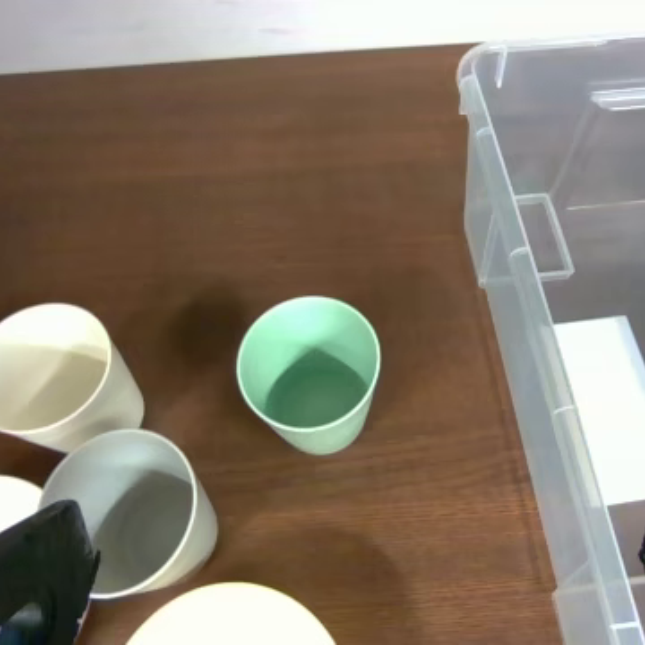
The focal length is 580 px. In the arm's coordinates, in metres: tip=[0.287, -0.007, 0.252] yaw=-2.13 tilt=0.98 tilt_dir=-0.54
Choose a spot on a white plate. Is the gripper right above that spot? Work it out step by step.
White plate: pixel (232, 611)
Going straight down, the gripper lands at: (380, 622)
Error right in the image ≈ -0.077 m
Error up in the image ≈ 0.002 m
Image right, in the arm's axes = (cos(yaw), sin(yaw)) = (cos(-2.13), sin(-2.13)) = (-0.531, -0.848)
Image up, in the arm's axes = (-sin(yaw), cos(yaw)) = (0.848, -0.531)
Move = error right × image right + error up × image up = -0.077 × (-0.531, -0.848) + 0.002 × (0.848, -0.531) = (0.043, 0.064) m
New position = tip + move = (0.287, -0.007) + (0.043, 0.064) = (0.330, 0.057) m
Length of the move = √(0.043² + 0.064²) = 0.077 m
Lined up (within 0.02 m)? 0.077 ≥ 0.02, so no
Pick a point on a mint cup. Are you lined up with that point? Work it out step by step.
Mint cup: pixel (310, 348)
Going straight down, the gripper lands at: (380, 622)
Error right in the image ≈ -0.044 m
Error up in the image ≈ 0.153 m
Image right, in the arm's axes = (cos(yaw), sin(yaw)) = (cos(-2.13), sin(-2.13)) = (-0.531, -0.848)
Image up, in the arm's axes = (-sin(yaw), cos(yaw)) = (0.848, -0.531)
Move = error right × image right + error up × image up = -0.044 × (-0.531, -0.848) + 0.153 × (0.848, -0.531) = (0.153, -0.044) m
New position = tip + move = (0.287, -0.007) + (0.153, -0.044) = (0.440, -0.051) m
Length of the move = √(0.153² + (-0.044)²) = 0.159 m
Lined up (within 0.02 m)? 0.159 ≥ 0.02, so no
